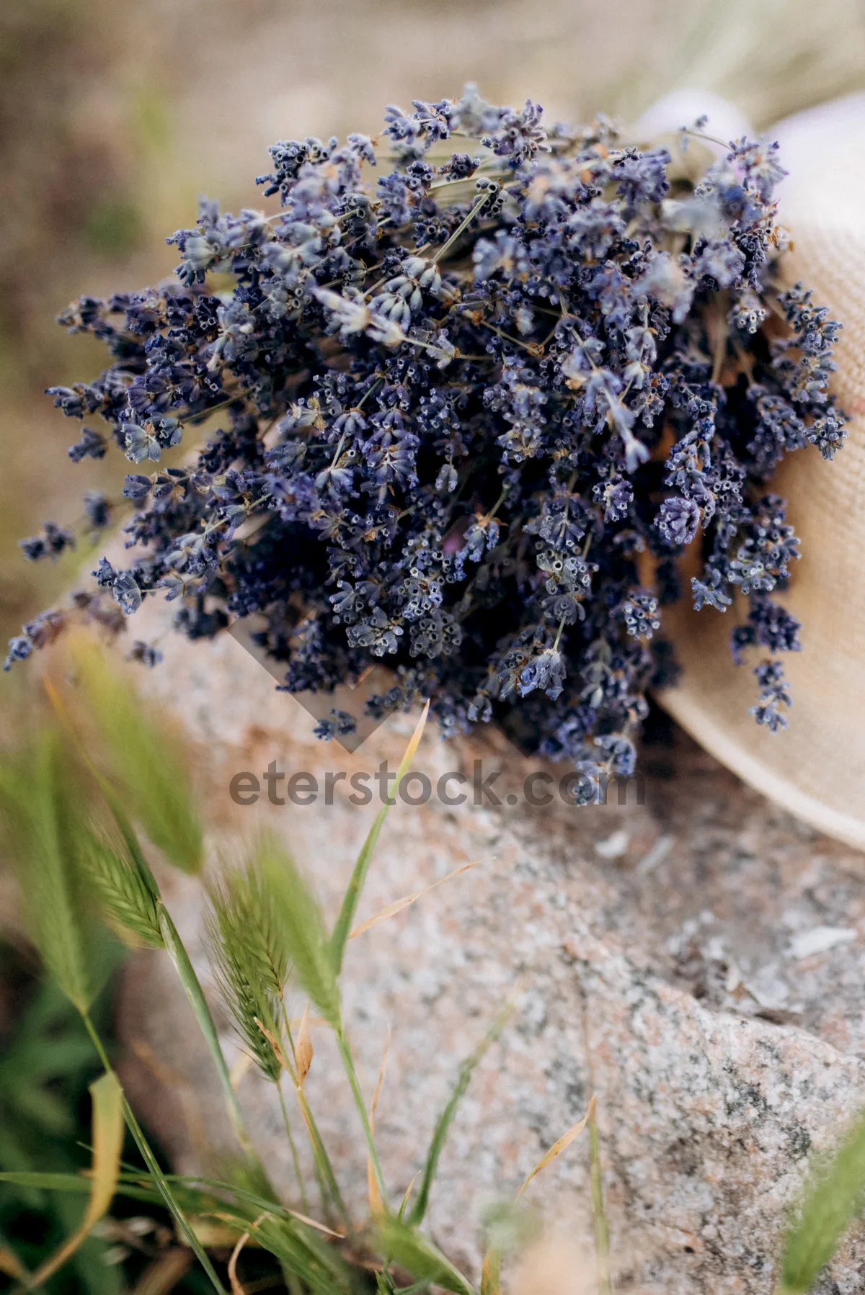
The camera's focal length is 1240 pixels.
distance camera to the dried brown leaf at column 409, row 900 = 35cm.
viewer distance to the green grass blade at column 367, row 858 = 32cm.
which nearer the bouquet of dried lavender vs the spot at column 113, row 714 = The spot at column 113, row 714.
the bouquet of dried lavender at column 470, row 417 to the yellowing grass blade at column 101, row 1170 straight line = 23cm.
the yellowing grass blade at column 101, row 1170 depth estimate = 33cm.
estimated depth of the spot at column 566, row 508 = 35cm.
